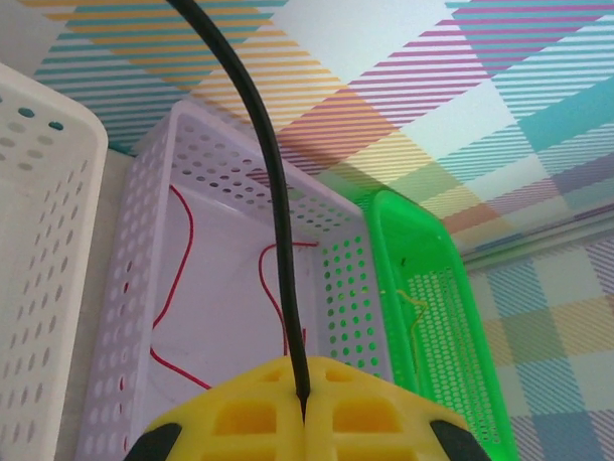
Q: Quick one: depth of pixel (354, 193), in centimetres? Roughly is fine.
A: Approx. 49 cm.
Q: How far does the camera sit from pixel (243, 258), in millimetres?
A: Approx. 385 mm.
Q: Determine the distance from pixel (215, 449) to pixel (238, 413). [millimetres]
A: Approx. 14 mm.
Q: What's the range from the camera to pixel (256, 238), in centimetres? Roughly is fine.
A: Approx. 41 cm.
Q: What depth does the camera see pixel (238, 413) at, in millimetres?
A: Approx. 72 mm.
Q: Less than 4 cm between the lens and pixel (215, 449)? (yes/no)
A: No.
